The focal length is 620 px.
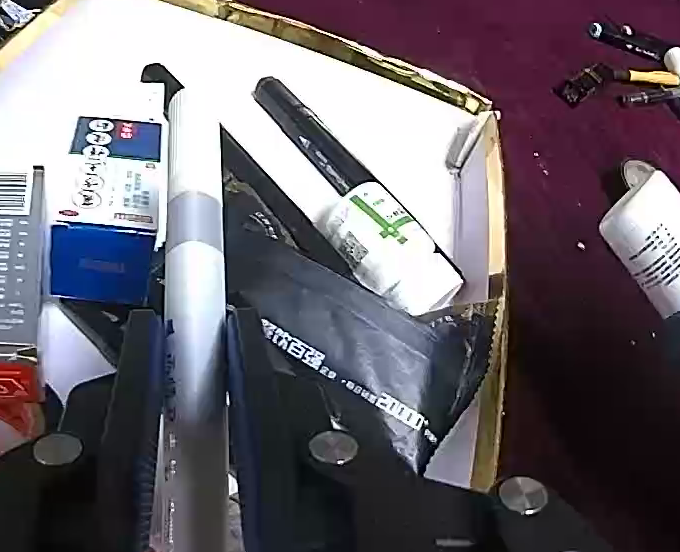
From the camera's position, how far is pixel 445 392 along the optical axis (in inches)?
8.01

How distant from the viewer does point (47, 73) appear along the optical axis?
0.25 meters

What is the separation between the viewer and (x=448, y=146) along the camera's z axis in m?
0.33

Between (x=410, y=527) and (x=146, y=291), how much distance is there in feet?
0.48

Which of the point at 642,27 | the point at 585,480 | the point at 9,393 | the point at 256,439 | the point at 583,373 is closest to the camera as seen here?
the point at 256,439

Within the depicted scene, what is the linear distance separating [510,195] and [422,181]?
6.2 centimetres

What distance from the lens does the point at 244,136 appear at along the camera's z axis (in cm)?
28.7

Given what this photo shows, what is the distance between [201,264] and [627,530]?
23.3 centimetres

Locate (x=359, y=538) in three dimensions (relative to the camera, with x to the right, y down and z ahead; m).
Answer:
(0.004, 0.032, 0.070)

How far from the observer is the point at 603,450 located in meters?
0.26

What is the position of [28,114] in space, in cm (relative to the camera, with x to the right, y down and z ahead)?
(-13.6, -7.0, 23.9)

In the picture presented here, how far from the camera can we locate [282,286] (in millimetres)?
203

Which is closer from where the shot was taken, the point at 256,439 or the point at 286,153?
the point at 256,439

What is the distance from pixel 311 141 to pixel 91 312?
14.2 cm

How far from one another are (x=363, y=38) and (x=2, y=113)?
25.0 centimetres

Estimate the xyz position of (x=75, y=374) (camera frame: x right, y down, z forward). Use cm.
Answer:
(-8.7, 3.6, 19.3)

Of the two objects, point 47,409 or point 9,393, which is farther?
point 47,409

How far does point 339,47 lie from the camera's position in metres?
0.30

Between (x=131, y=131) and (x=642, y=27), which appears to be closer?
(x=131, y=131)

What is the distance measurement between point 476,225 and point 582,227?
10.5 cm

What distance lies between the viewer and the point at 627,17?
1.986 feet

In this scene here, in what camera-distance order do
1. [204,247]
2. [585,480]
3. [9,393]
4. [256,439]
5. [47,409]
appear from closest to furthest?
[256,439]
[204,247]
[9,393]
[47,409]
[585,480]

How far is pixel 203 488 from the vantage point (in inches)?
4.27
